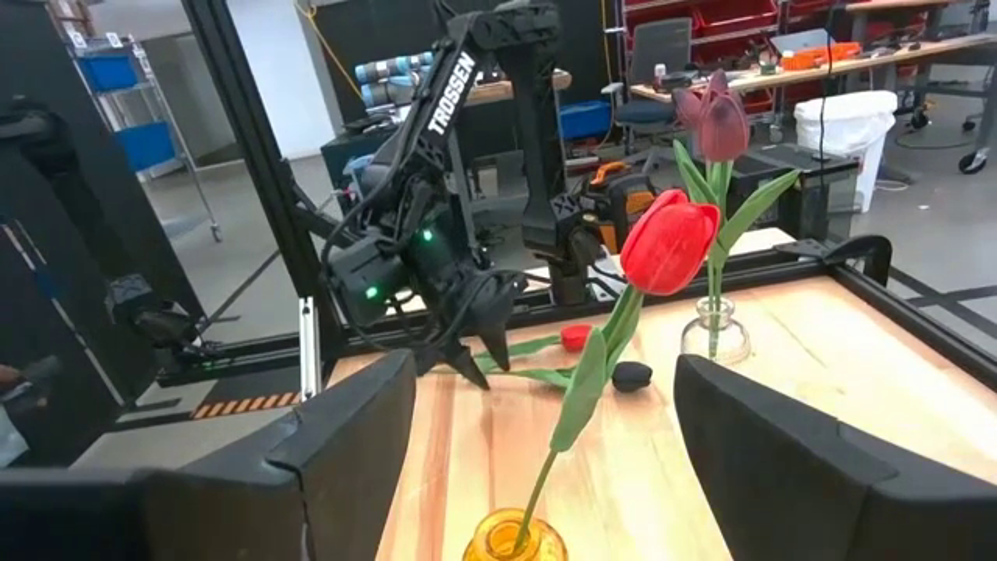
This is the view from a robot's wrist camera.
A grasp on the red tulip located at [670, 240] requires a jaw opening of about three centimetres.
The camera's distance to the green leaf located at [583, 395] comes out to twenty-four centimetres.
In this image, the depth of the red tulip located at [670, 240] is roughly twenty-one centimetres.
Judging by eye, the maroon tulip located at [722, 111] is thirty-two centimetres from the camera.
